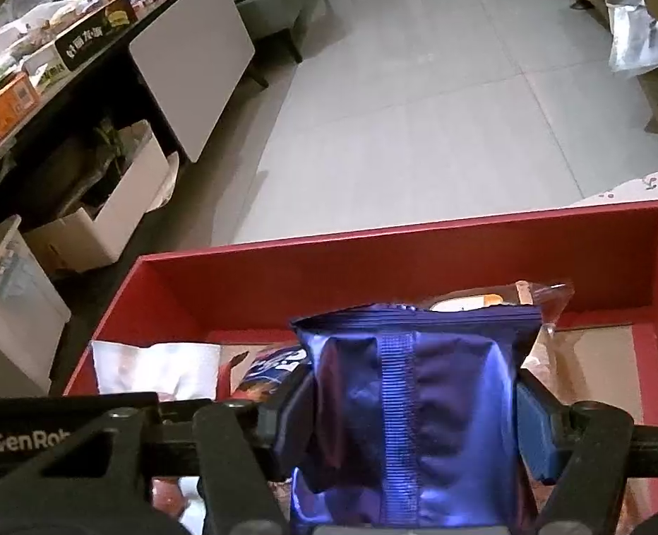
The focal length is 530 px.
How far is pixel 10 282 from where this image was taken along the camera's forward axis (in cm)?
58.4

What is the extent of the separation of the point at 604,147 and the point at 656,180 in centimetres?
55.0

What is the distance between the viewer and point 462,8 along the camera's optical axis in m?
1.459

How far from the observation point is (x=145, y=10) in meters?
0.888

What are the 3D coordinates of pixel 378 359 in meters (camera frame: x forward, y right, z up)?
(0.136, 0.013, -0.024)

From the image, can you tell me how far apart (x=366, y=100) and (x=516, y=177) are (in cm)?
50.9

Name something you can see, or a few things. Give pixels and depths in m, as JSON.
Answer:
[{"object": "sausage pack", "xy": [158, 367], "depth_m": 0.210}, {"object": "long low table", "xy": [90, 71], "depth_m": 0.732}, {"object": "shiny purple-blue snack packet", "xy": [416, 402], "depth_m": 0.129}, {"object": "red box", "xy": [405, 239], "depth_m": 0.235}]

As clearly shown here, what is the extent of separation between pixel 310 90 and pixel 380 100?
26.6cm

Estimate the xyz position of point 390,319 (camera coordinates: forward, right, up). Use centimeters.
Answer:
(14.2, 1.6, -1.4)

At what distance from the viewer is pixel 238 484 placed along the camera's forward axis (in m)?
0.070

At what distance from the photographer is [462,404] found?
0.413ft

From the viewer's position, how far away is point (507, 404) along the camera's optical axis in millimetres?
123

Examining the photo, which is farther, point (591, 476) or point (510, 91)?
point (510, 91)

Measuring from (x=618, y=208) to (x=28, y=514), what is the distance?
21.8cm

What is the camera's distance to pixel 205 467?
75 millimetres

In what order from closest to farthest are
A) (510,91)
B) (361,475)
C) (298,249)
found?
(361,475)
(298,249)
(510,91)

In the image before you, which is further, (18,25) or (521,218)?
(18,25)

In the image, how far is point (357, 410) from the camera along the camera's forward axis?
13.2cm
